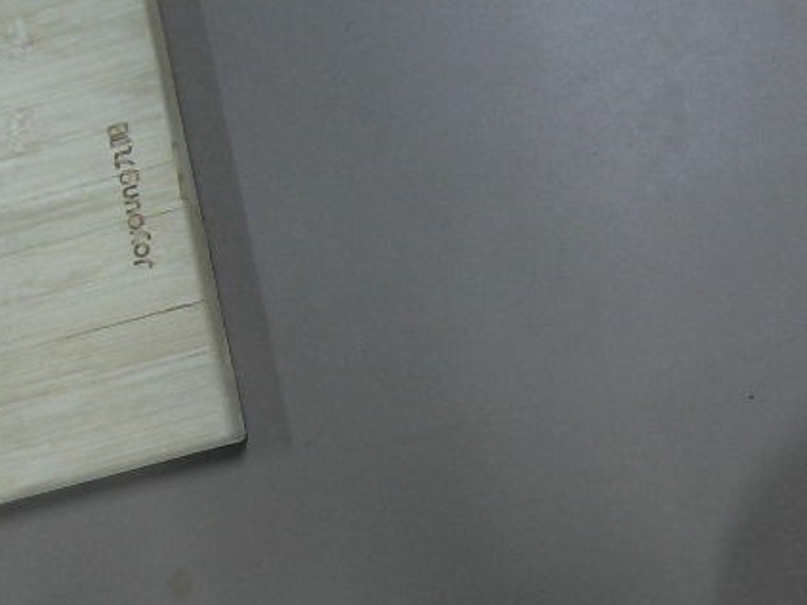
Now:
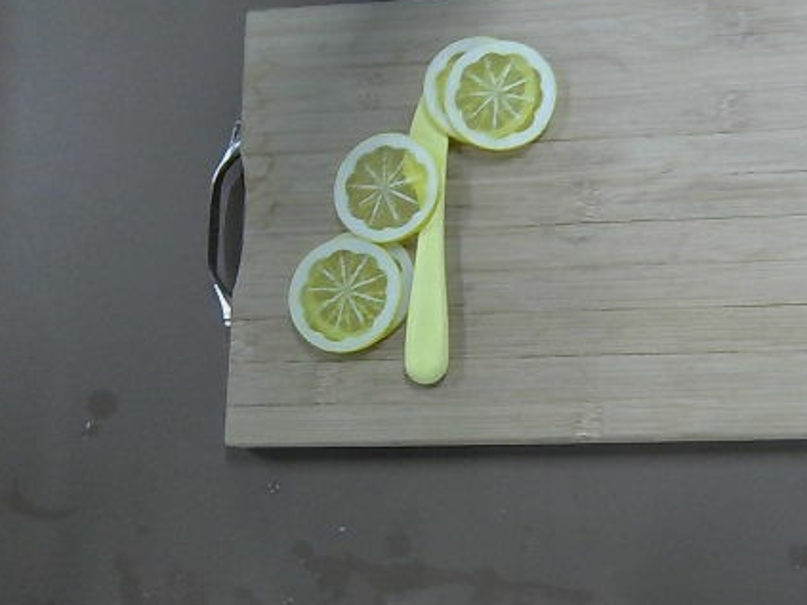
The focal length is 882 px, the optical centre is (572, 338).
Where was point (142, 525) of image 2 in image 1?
out of view
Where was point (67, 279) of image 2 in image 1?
out of view
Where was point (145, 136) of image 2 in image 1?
out of view
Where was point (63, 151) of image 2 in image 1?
out of view
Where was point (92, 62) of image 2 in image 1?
out of view
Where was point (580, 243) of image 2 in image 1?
out of view
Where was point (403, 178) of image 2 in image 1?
out of view
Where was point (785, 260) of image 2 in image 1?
[97, 280]
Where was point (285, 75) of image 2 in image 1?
out of view
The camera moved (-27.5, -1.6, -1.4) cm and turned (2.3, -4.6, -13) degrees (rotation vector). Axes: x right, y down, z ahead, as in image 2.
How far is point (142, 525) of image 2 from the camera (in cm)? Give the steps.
Same point in image 1: out of view, so can't triangulate
Depth ≈ 45.9 cm
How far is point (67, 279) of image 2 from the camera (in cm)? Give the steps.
Same point in image 1: out of view, so can't triangulate
Depth ≈ 48.8 cm
